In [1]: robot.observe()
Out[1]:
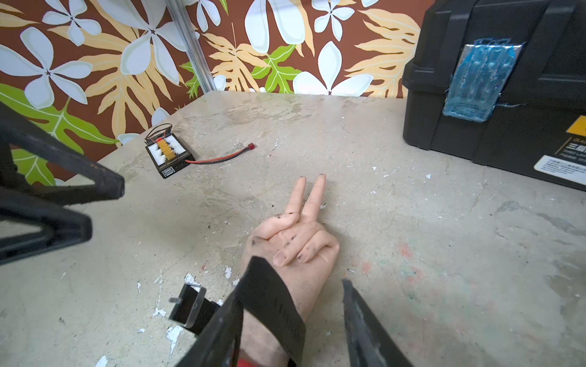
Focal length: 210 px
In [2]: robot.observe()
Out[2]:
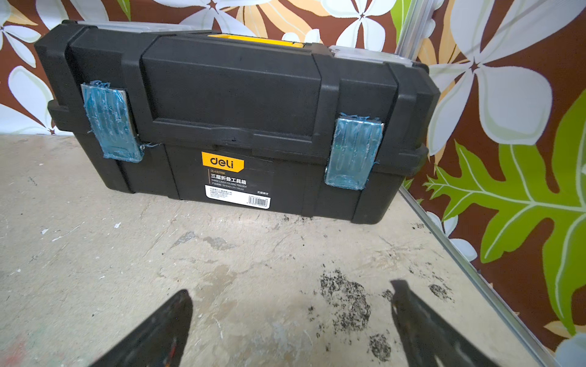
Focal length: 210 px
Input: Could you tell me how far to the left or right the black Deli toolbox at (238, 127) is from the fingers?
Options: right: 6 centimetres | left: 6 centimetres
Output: left: 6 centimetres
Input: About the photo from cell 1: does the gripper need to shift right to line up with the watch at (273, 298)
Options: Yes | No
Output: No
